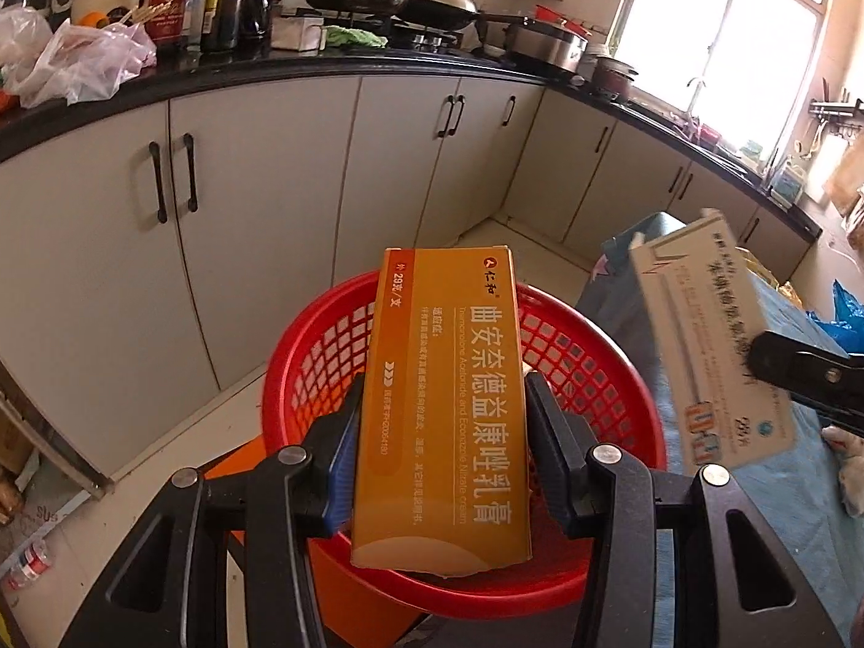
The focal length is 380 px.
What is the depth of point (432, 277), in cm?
12.6
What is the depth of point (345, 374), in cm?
23.3
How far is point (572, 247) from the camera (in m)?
1.785
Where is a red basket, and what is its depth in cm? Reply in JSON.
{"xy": [600, 367], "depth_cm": 22.6}
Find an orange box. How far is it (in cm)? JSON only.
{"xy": [444, 404], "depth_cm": 9.9}
